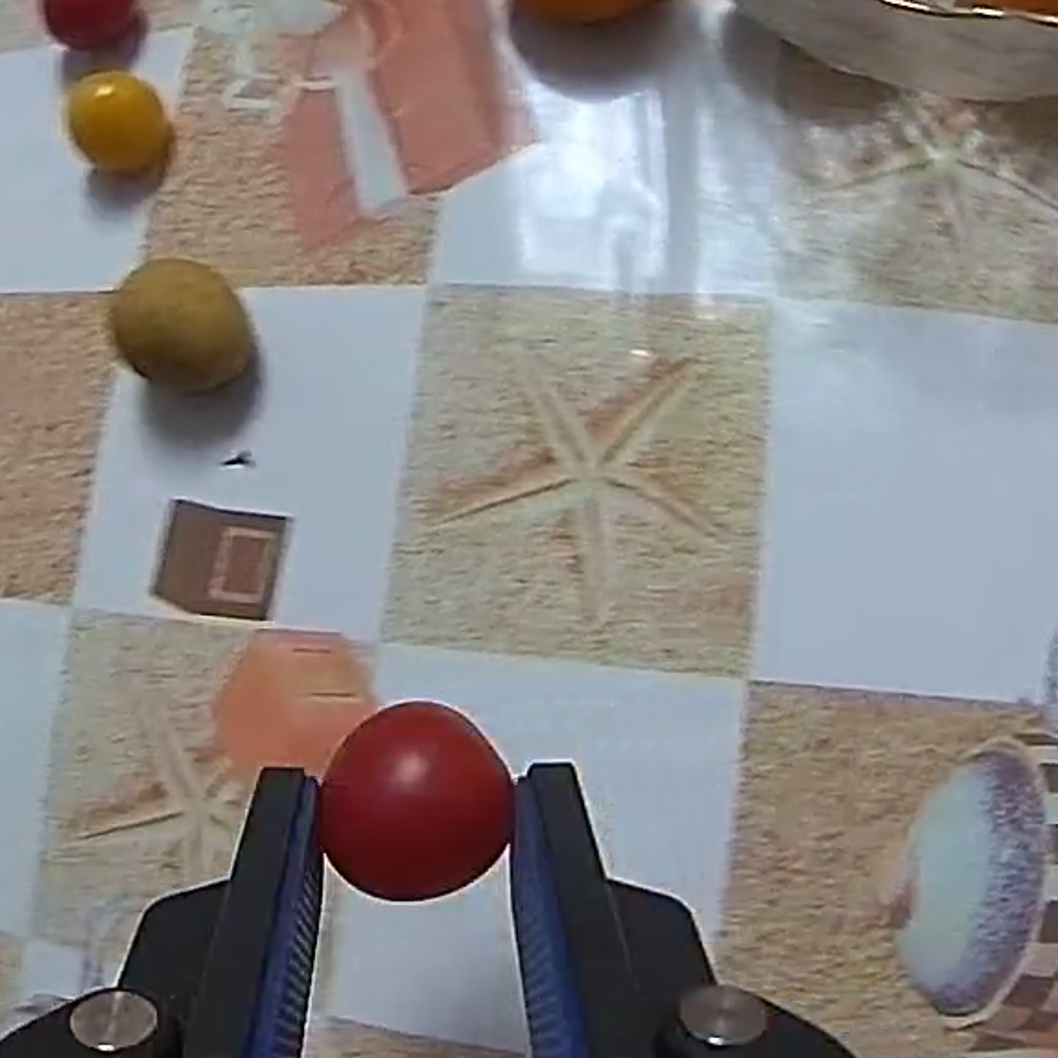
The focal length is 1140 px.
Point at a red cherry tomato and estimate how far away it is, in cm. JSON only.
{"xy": [415, 802], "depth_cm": 11.2}
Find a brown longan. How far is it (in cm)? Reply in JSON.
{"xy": [181, 323], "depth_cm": 19.5}
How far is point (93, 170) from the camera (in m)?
0.234
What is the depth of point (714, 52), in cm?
19.9
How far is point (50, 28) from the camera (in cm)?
23.3
